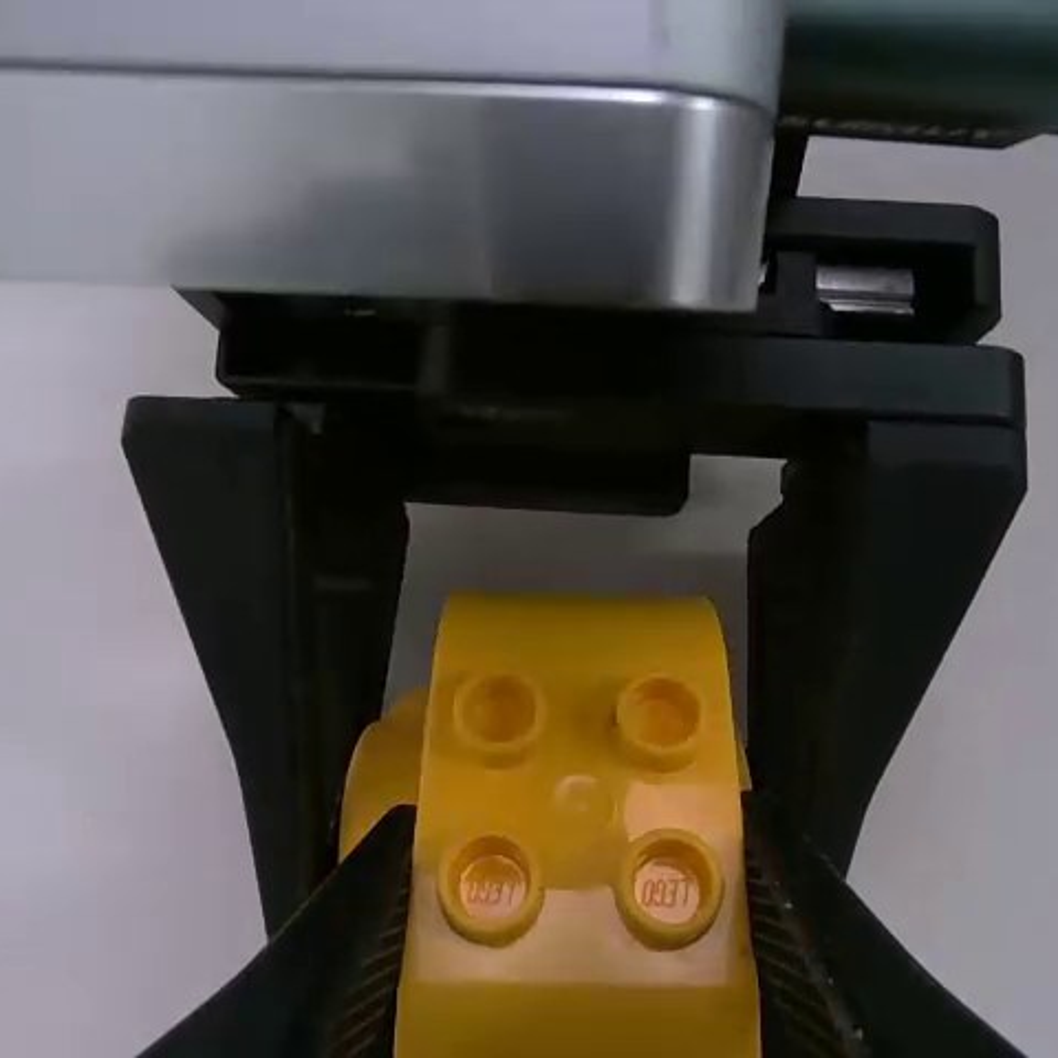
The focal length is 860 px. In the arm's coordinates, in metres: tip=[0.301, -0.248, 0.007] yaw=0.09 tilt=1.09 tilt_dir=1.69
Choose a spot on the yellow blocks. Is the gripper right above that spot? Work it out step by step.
Yellow blocks: pixel (580, 816)
Spot straight below the gripper: (578, 849)
Error right in the image: about 0.001 m
Error up in the image: about 0.000 m
Image right, in the arm's axes = (cos(yaw), sin(yaw)) = (cos(0.09), sin(0.09)) = (0.996, 0.090)
Image up, in the arm's axes = (-sin(yaw), cos(yaw)) = (-0.090, 0.996)
Move = error right * image right + error up * image up = 0.001 * (0.996, 0.090) + 0.000 * (-0.090, 0.996) = (0.001, 0.000) m
Goal = tip + move = (0.301, -0.248) + (0.001, 0.000) = (0.302, -0.248) m
Distance to move = sqrt(0.001^2 + 0.000^2) = 0.001 m
Lined up (within 0.02 m)? 0.001 < 0.02, so yes
